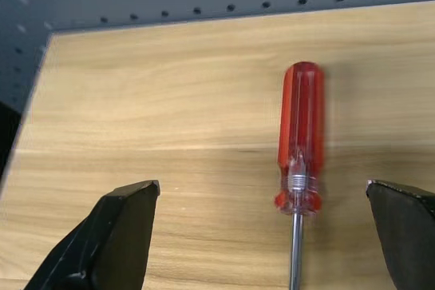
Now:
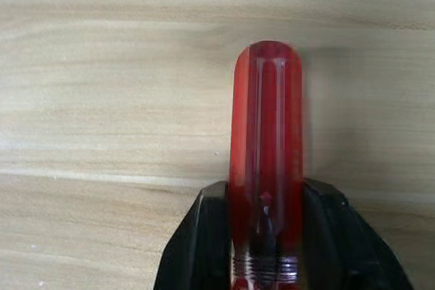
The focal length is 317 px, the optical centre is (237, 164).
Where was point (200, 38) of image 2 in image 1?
[264, 63]
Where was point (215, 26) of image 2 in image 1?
[273, 55]
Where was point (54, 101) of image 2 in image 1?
[178, 107]
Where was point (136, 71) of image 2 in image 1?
[227, 85]
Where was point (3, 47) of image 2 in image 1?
[144, 79]
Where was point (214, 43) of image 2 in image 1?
[273, 65]
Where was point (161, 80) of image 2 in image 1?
[243, 88]
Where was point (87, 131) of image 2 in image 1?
[200, 121]
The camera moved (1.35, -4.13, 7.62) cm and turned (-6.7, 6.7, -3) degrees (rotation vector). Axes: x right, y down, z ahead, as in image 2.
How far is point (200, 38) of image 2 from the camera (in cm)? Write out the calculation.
Match in image 1: (264, 63)
Lens distortion: small
Without the rotation = (264, 63) rotated by (6.7, -6.7, 3) degrees = (234, 22)
Parallax in x = 234 - 200 = 34 px
Pixels from centre = 234 - 237 = -3 px
Depth = (focal length * move right - pixels from centre * move ahead) / parallax = (317 * 1.35 - (-3) * 7.62) / 34 = (427.95 - (-22.86)) / 34 = 450.81 / 34 = 13.3 cm
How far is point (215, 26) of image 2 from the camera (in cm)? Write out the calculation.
Match in image 1: (273, 55)
Lens distortion: small
Without the rotation = (273, 55) rotated by (6.7, -6.7, 3) degrees = (243, 14)
Parallax in x = 243 - 215 = 28 px
Pixels from centre = 243 - 237 = 6 px
Depth = (focal length * move right - pixels from centre * move ahead) / parallax = (317 * 1.35 - 6 * 7.62) / 28 = (427.95 - 45.72) / 28 = 382.23 / 28 = 13.7 cm
